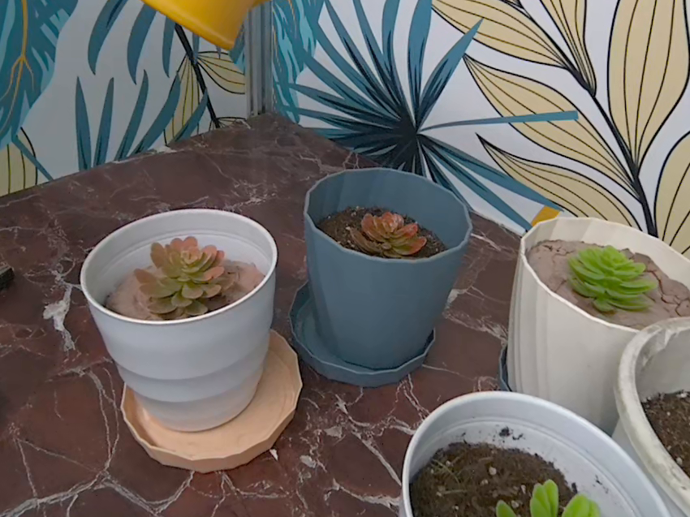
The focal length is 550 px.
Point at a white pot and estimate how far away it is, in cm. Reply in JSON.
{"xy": [194, 362], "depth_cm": 34.6}
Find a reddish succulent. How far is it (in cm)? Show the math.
Position in the image: (389, 236)
Endpoints: (351, 234), (420, 234)
Size in the image = 420 − 351 = 69 px
True size ≈ 5.9 cm
Depth = focal length × true size ÷ size in the image = 550 × 5.9 ÷ 69 = 47.0 cm
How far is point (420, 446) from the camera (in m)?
0.282
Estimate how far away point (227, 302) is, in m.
0.385
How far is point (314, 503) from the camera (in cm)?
37.6
